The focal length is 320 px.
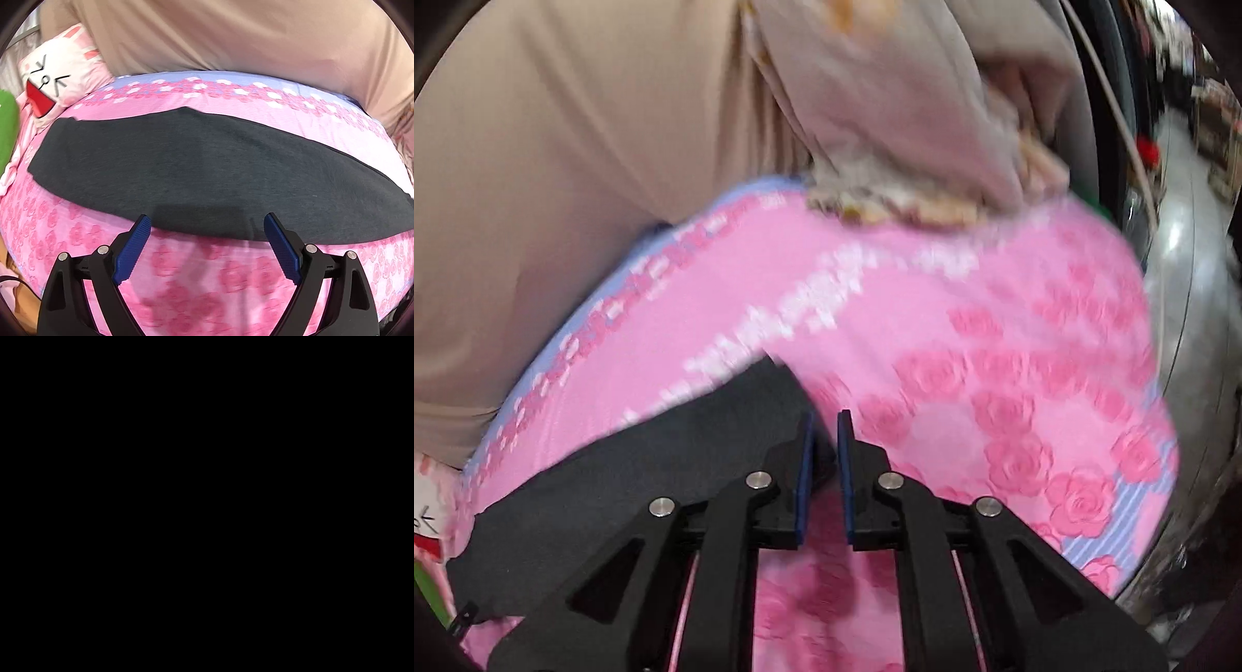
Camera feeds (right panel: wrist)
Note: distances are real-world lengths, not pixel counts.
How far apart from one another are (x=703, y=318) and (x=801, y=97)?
0.290 meters

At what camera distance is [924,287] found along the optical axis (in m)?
0.218

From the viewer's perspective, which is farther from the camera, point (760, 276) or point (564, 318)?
point (564, 318)

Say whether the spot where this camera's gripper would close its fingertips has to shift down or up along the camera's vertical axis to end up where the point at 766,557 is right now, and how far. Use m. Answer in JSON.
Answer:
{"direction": "down", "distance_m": 0.078}

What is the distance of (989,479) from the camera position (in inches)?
4.74

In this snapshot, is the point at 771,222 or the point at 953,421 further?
the point at 771,222

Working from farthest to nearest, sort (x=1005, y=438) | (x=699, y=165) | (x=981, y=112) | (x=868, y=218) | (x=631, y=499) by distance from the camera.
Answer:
(x=699, y=165)
(x=868, y=218)
(x=981, y=112)
(x=631, y=499)
(x=1005, y=438)

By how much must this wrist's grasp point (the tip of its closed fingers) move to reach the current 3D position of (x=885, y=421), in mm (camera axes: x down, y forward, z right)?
(9, 33, 30)

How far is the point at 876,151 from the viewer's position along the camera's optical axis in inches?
13.41

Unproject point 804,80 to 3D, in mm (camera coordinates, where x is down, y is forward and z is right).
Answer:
(-295, 281, -26)

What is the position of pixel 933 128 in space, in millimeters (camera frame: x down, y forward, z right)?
(-203, 252, 105)

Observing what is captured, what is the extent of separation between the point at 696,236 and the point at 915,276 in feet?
1.119

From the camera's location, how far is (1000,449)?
0.417ft

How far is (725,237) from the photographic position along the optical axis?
1.266ft

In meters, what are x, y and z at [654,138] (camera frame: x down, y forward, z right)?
(-0.288, 0.347, -0.251)

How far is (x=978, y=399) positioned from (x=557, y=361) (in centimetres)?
57.2

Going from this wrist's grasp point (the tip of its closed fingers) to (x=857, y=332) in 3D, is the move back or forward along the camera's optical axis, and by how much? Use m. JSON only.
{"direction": "forward", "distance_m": 0.081}

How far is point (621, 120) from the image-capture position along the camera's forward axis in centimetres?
30.1

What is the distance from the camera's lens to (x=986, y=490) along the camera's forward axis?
118 millimetres

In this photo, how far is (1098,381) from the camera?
0.432 ft

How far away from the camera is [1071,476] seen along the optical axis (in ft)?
0.339

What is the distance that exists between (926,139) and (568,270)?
1.868 ft

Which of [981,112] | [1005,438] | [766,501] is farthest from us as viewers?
[981,112]

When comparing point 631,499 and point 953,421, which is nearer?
point 953,421

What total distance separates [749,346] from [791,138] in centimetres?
39.9

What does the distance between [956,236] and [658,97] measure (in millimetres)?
446

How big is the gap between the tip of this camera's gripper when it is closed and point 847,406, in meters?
0.050
